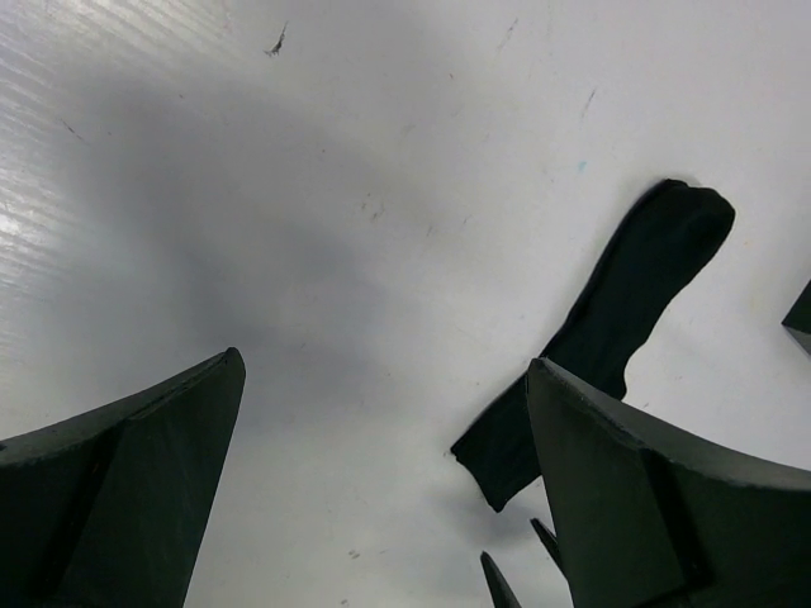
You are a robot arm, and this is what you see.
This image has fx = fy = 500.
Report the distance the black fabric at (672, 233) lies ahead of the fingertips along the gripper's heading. That'd be 0.166 meters.
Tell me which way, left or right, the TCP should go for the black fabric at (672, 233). Right for the black fabric at (672, 233).
